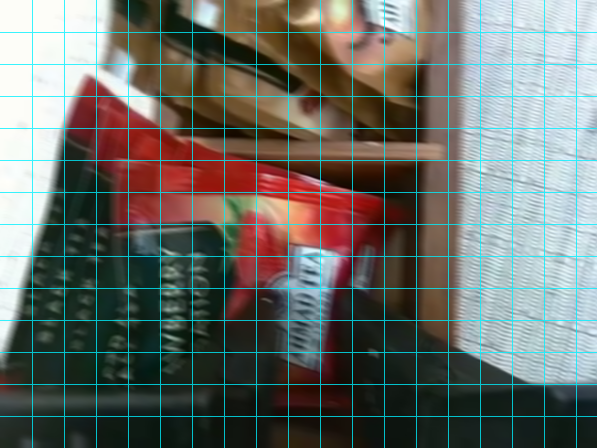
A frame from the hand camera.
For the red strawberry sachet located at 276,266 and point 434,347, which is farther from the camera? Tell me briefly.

The red strawberry sachet located at 276,266 is further.

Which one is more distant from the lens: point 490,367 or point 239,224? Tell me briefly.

That would be point 239,224.

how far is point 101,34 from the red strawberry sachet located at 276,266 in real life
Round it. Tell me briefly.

~14cm

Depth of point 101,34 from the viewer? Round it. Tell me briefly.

About 16cm.

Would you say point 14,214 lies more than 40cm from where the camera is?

no

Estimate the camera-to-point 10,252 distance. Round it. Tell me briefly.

Its depth is about 16cm.

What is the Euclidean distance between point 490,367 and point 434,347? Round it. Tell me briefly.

1cm

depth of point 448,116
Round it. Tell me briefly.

Looks like 10cm.

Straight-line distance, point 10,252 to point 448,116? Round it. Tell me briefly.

Roughly 17cm.

